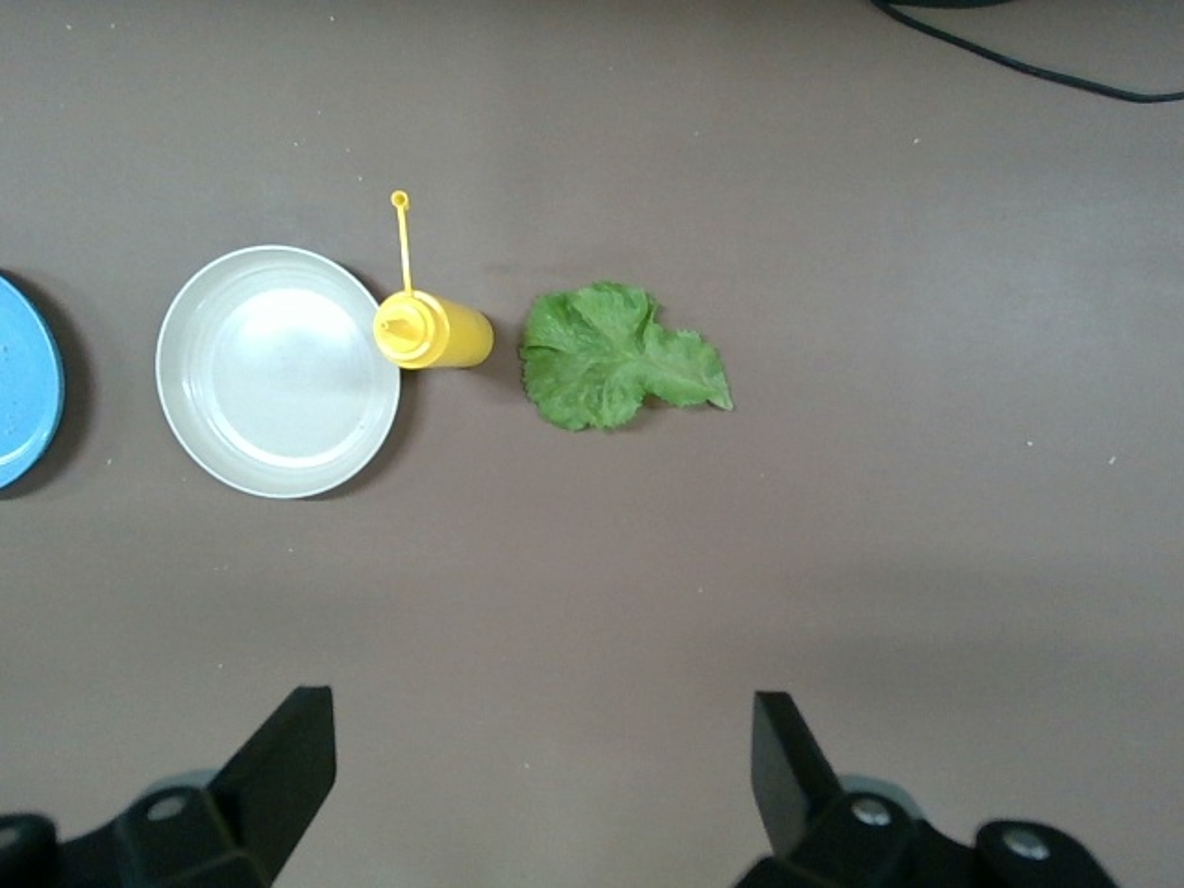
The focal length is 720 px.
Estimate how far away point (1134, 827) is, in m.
0.584
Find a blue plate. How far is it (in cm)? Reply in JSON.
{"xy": [30, 361], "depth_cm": 58.4}
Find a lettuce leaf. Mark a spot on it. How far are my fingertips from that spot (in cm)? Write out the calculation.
Where the fingertips would meet: at (549, 707), depth ≈ 16.4 cm
Lettuce leaf: at (598, 352), depth ≈ 56.0 cm
Ahead = object depth - fingertip depth = 56.0 - 16.4 = 39.6 cm
Right of the fingertips ≈ 1.2 cm
Down from the fingertips ≈ -13.4 cm
Straight-line distance = sqrt(ahead^2 + right^2 + down^2) = sqrt(39.6^2 + 1.2^2 + (-13.4)^2) = 41.8 cm
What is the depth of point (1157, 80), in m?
0.529
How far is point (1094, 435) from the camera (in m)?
0.556
